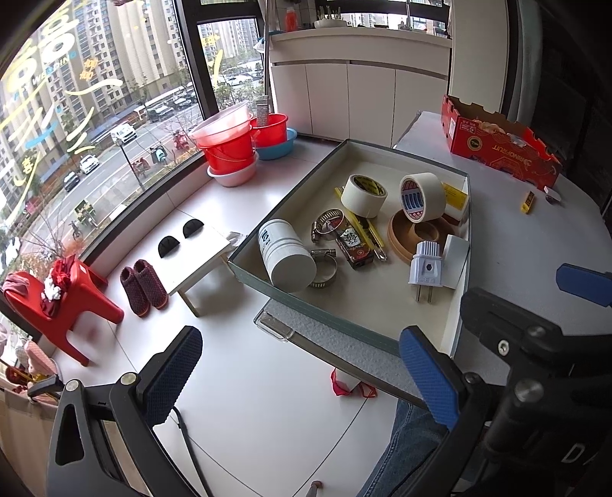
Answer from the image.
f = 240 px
The surface at (463,227) has a depth from the camera of 23.3 centimeters.
The surface at (245,83) lies at roughly 128.0 centimeters from the camera.
The surface at (180,358) lies at a distance from the surface at (463,227) of about 30.1 centimeters.
A straight line from the surface at (245,83) to the surface at (236,396) would be 181.2 centimeters long.
In camera coordinates, the surface at (186,443) has a depth of 52.9 centimeters.
The surface at (249,289) lies at roughly 86.9 centimeters from the camera.
The surface at (236,396) has a depth from the camera of 63.4 centimeters.
The distance between the lens and the surface at (336,240) is 24.2 centimeters.
